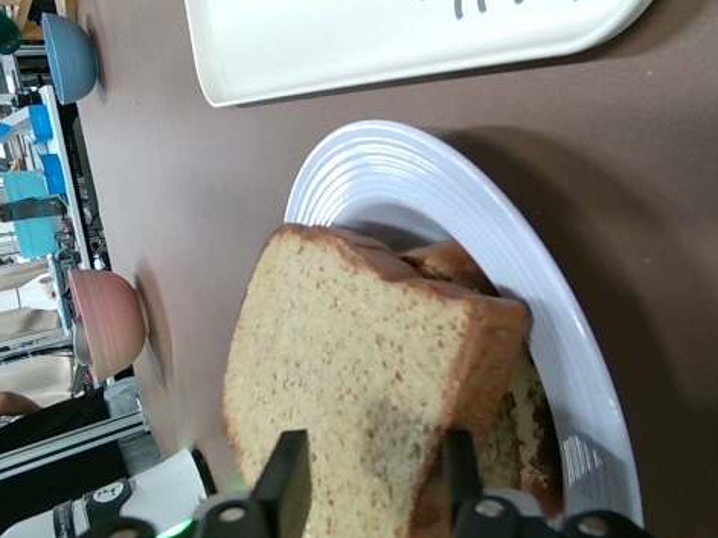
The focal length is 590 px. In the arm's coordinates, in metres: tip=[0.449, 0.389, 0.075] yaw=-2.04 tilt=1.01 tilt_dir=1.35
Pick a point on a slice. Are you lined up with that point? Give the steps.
Slice: pixel (365, 352)
Spot straight below the gripper: (396, 449)
Gap right in the picture ≈ -0.027 m
Gap up in the picture ≈ 0.016 m
Picture right, in the arm's axes = (cos(yaw), sin(yaw)) = (cos(-2.04), sin(-2.04)) = (-0.452, -0.892)
Picture up, in the arm's axes = (-sin(yaw), cos(yaw)) = (0.892, -0.452)
Move = gap right × picture right + gap up × picture up = -0.027 × (-0.452, -0.892) + 0.016 × (0.892, -0.452) = (0.026, 0.017) m
Goal = tip + move = (0.449, 0.389) + (0.026, 0.017) = (0.475, 0.406) m
Length of the move = √(0.026² + 0.017²) = 0.031 m
Lined up (within 0.02 m)? 0.031 ≥ 0.02, so no
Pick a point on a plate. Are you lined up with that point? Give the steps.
Plate: pixel (381, 180)
Spot straight below the gripper: (396, 449)
Gap right in the picture ≈ -0.061 m
Gap up in the picture ≈ 0.063 m
Picture right, in the arm's axes = (cos(yaw), sin(yaw)) = (cos(-2.04), sin(-2.04)) = (-0.452, -0.892)
Picture up, in the arm's axes = (-sin(yaw), cos(yaw)) = (0.892, -0.452)
Move = gap right × picture right + gap up × picture up = -0.061 × (-0.452, -0.892) + 0.063 × (0.892, -0.452) = (0.084, 0.026) m
Goal = tip + move = (0.449, 0.389) + (0.084, 0.026) = (0.533, 0.415) m
Length of the move = √(0.084² + 0.026²) = 0.088 m
Lined up (within 0.02 m)? 0.088 ≥ 0.02, so no
